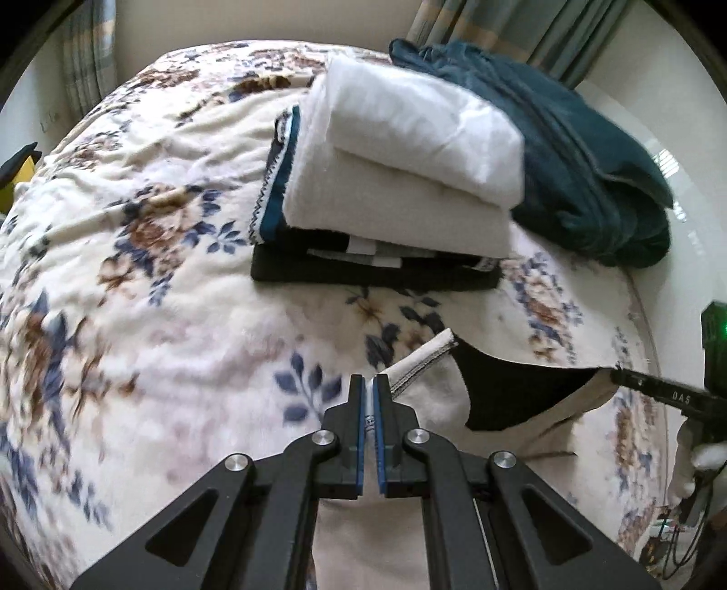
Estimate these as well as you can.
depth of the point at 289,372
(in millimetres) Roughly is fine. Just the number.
210
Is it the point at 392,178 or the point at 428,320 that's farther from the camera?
point at 428,320
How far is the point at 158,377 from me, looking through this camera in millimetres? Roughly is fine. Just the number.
170
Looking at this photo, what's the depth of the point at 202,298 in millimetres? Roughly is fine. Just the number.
211
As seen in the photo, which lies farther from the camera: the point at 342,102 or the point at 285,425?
point at 285,425
